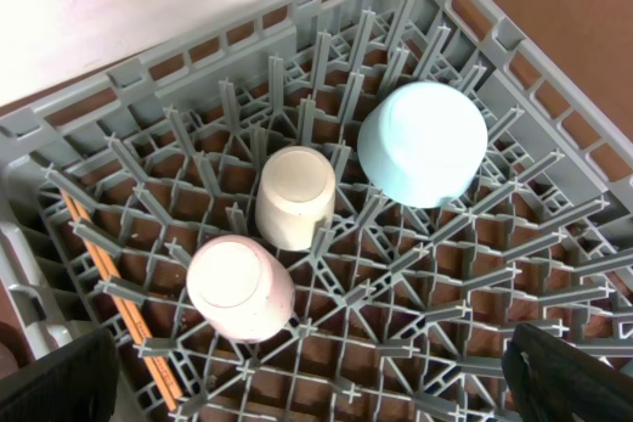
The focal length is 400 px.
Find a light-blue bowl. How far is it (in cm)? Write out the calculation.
Position in the image: (423, 131)
Edge pixels: (380, 189), (469, 100)
Span in the image = sqrt((469 - 380)^2 + (189 - 100)^2) = 126 px
Real span ≈ 11.1 cm
Distance from the camera = focal length * real span / span in the image = 400 * 11.1 / 126 = 35.2 cm
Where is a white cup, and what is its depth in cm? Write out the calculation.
Position in the image: (239, 281)
Edge pixels: (206, 319), (274, 258)
Span in the image = sqrt((274 - 206)^2 + (319 - 258)^2) = 91 px
Real span ≈ 5.8 cm
Distance from the camera = focal length * real span / span in the image = 400 * 5.8 / 91 = 25.5 cm
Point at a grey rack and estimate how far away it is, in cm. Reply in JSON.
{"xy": [544, 251], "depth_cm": 39.0}
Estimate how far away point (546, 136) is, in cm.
39.1
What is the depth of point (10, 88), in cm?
40.9
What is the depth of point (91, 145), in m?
0.39
